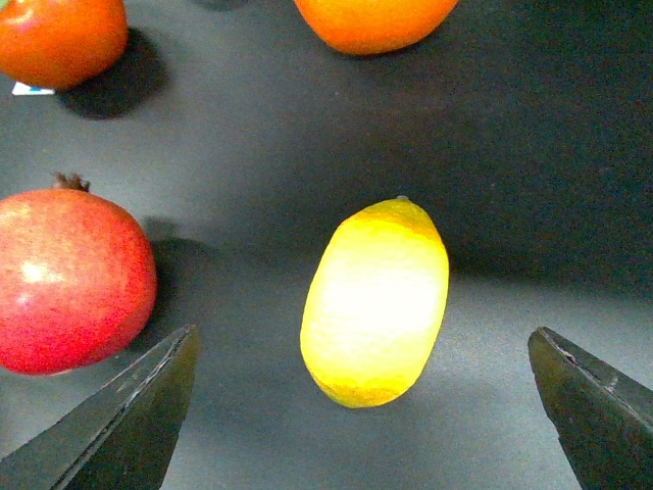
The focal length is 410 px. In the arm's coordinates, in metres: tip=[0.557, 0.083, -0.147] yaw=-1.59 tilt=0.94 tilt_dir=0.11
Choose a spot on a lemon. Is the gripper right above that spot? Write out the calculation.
Lemon: pixel (375, 302)
Going straight down, the gripper lands at: (368, 361)
Gap right in the image ≈ 0.004 m
Gap up in the image ≈ 0.018 m
Image right, in the arm's axes = (cos(yaw), sin(yaw)) = (cos(-1.59), sin(-1.59)) = (-0.019, -1.000)
Image up, in the arm's axes = (-sin(yaw), cos(yaw)) = (1.000, -0.019)
Move = gap right × image right + gap up × image up = 0.004 × (-0.019, -1.000) + 0.018 × (1.000, -0.019) = (0.018, -0.004) m
Target = tip + move = (0.557, 0.083) + (0.018, -0.004) = (0.575, 0.079) m
Distance to move = √(0.018² + (-0.004)²) = 0.018 m
Lined up (within 0.02 m)? 0.018 < 0.02, so yes
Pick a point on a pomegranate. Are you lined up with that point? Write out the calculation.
Pomegranate: pixel (66, 281)
Going straight down, the gripper lands at: (368, 361)
Gap right in the image ≈ -0.108 m
Gap up in the image ≈ 0.027 m
Image right, in the arm's axes = (cos(yaw), sin(yaw)) = (cos(-1.59), sin(-1.59)) = (-0.019, -1.000)
Image up, in the arm's axes = (-sin(yaw), cos(yaw)) = (1.000, -0.019)
Move = gap right × image right + gap up × image up = -0.108 × (-0.019, -1.000) + 0.027 × (1.000, -0.019) = (0.029, 0.107) m
Target = tip + move = (0.557, 0.083) + (0.029, 0.107) = (0.586, 0.190) m
Distance to move = √(0.029² + 0.107²) = 0.111 m
Lined up (within 0.02 m)? 0.111 ≥ 0.02, so no
